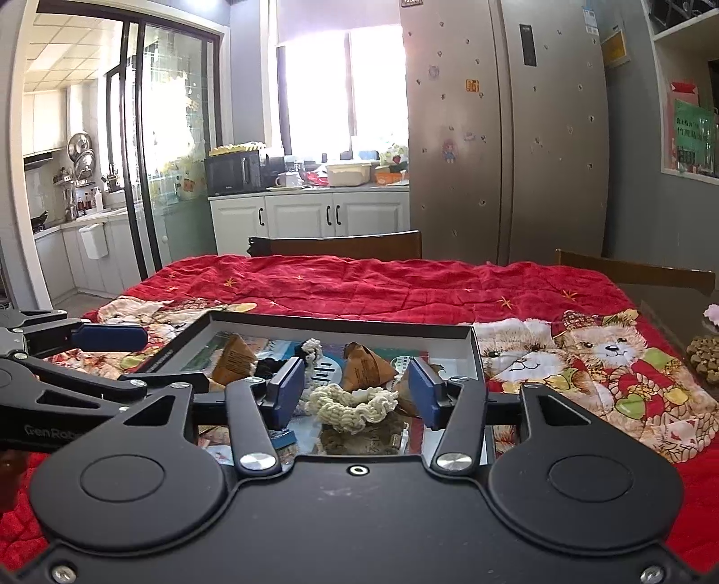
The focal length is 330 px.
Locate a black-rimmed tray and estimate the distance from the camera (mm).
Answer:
(341, 324), 366 mm

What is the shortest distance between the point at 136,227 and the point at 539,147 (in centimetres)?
210.6

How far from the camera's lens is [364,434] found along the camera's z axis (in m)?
0.234

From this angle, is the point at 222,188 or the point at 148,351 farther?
the point at 222,188

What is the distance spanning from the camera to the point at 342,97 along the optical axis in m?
2.077

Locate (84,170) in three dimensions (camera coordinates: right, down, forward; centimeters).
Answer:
(-305.9, -125.7, 265.1)

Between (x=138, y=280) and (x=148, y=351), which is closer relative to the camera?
(x=148, y=351)

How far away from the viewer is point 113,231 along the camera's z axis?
2170 millimetres

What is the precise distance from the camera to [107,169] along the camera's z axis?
282.6 centimetres

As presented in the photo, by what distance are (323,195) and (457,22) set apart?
1.181 m

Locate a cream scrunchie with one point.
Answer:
[354, 404]

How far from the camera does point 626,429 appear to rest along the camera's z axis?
20.5 centimetres

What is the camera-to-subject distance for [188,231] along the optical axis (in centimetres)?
209.3

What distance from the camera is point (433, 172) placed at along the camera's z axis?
1.321m

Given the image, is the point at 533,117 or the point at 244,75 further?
the point at 244,75

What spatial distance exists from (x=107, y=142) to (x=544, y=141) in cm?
404.1

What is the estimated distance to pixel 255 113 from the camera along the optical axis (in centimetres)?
215.8

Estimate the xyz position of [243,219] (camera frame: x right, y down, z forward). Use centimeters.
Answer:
(-73.3, -40.2, 204.9)

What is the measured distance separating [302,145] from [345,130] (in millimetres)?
346
